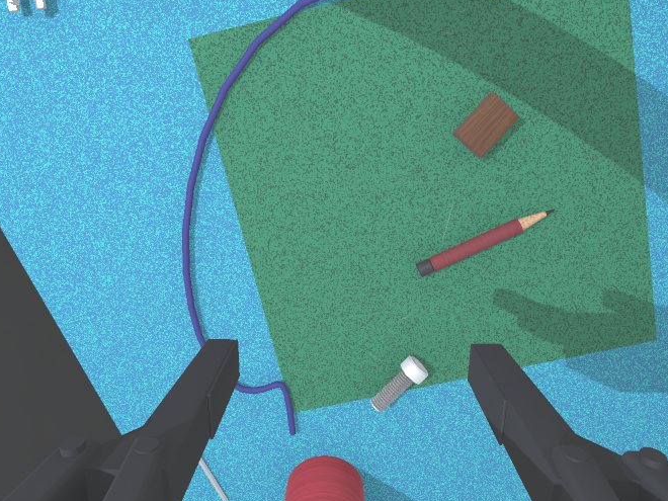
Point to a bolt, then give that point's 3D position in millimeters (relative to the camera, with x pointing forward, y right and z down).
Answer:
(400, 383), at (432, 62, 124)

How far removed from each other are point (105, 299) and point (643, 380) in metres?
0.524

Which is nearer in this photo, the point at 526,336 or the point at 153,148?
the point at 153,148

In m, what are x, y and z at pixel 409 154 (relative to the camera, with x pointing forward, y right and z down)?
(0.402, 0.066, -0.084)

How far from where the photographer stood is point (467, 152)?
401 millimetres

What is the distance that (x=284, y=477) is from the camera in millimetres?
478

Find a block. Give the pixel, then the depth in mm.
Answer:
(486, 124), 380 mm

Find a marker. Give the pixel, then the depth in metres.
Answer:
[478,243], 0.405 metres

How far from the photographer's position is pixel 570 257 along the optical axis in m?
0.421

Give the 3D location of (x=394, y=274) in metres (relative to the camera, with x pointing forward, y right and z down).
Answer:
(0.426, 0.056, 0.022)

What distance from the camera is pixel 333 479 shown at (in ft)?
1.444

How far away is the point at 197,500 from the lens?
486 millimetres

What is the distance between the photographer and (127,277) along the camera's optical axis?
432mm

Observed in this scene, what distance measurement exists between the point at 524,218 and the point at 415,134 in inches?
4.76

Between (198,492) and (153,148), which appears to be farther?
(198,492)

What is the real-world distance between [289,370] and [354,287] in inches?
4.13

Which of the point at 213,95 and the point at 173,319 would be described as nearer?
the point at 213,95

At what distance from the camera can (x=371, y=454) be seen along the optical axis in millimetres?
471

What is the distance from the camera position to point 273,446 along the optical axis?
0.471m
